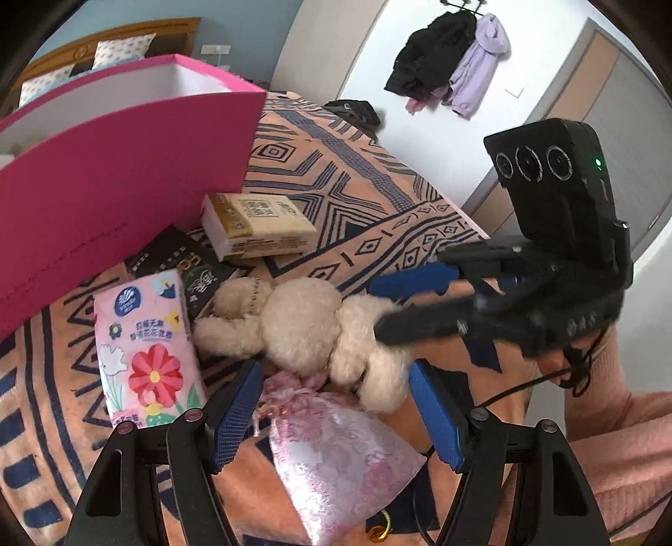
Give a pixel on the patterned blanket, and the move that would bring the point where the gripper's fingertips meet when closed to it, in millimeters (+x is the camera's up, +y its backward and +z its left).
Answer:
[361, 185], offset (170, -164, -30)

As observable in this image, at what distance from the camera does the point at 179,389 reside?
0.085 m

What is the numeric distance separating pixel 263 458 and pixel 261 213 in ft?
0.476

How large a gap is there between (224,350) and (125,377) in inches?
1.99

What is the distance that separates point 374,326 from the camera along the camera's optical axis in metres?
0.113

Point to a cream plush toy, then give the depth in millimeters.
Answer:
(303, 324), 120 millimeters

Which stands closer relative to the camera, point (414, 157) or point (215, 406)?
point (215, 406)

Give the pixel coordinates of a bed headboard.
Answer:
(87,50)

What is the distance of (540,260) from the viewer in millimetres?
111

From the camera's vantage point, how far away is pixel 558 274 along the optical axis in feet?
0.303

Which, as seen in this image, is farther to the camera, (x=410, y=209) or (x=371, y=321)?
(x=410, y=209)

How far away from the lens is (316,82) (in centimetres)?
143.8

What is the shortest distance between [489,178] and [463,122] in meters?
0.331

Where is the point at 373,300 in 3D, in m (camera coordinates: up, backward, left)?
(-0.002, -0.131, -0.018)

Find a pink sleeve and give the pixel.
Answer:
(622, 420)

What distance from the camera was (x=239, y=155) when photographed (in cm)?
14.7

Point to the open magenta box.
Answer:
(118, 168)

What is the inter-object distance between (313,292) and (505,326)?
0.090 metres

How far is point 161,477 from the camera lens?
0.261 feet

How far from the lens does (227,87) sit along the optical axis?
0.132m

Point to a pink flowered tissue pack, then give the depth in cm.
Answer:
(143, 345), 8.4 cm

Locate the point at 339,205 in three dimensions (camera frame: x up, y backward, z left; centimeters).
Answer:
(9.2, -25.2, -0.2)
